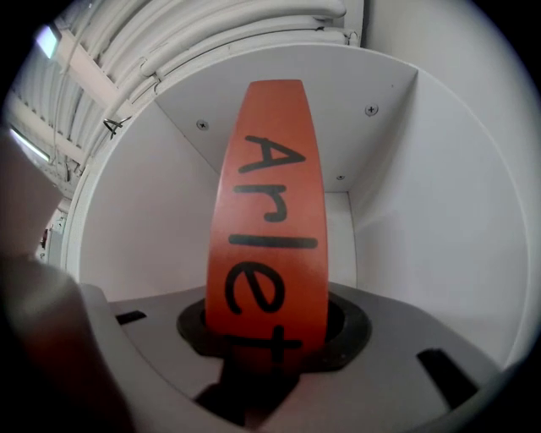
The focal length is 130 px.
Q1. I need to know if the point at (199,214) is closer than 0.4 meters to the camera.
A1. yes

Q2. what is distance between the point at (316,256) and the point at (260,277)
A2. 0.036 meters

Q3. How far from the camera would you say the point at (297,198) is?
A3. 0.081 meters

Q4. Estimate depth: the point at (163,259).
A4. 0.104 meters

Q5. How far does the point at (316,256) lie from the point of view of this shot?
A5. 0.073 meters

